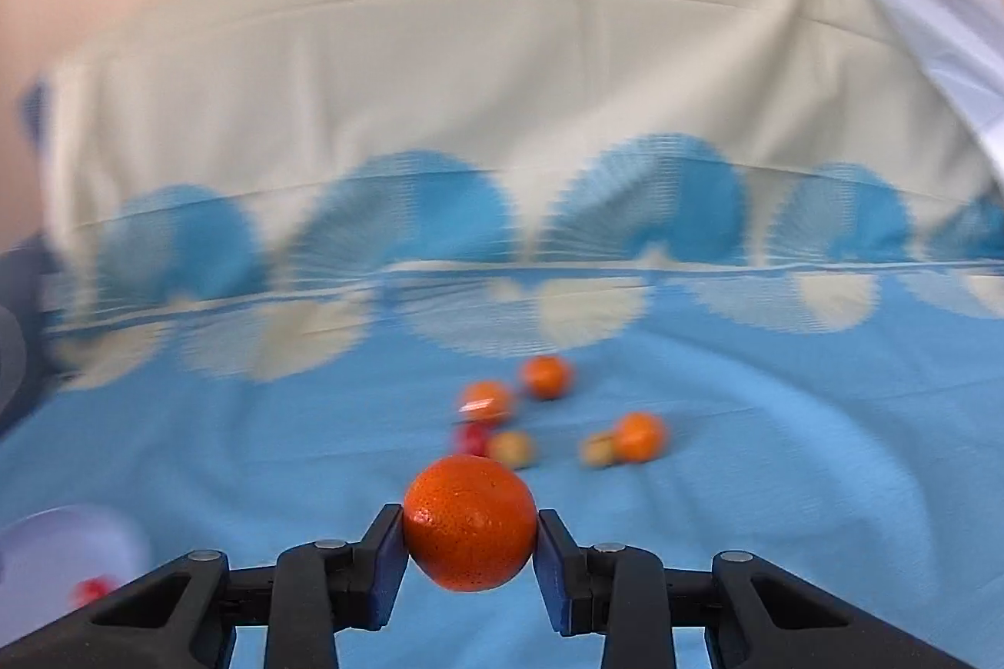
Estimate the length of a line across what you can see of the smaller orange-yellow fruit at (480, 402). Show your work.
True size: about 4.1 cm
Opposite edges: (460, 402), (513, 402)
Size in the image = 513 - 460 = 53 px
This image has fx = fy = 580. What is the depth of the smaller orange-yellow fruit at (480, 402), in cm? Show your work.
Distance from the camera = focal length * true size / size in the image = 580 * 4.1 / 53 = 44.9 cm
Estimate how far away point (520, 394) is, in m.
0.479
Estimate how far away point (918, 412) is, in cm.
39.3
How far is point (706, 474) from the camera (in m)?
0.375
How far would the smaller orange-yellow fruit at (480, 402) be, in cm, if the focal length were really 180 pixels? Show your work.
Distance from the camera = focal length * true size / size in the image = 180 * 4.1 / 53 = 13.9 cm
